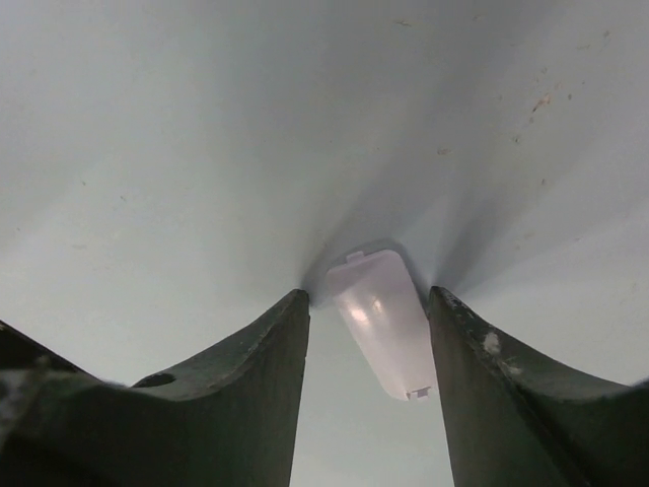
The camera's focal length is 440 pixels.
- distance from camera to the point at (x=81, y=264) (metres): 0.154
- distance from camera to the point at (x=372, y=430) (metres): 0.187
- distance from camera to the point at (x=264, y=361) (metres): 0.087
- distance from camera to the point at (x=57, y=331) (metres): 0.171
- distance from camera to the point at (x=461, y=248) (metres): 0.137
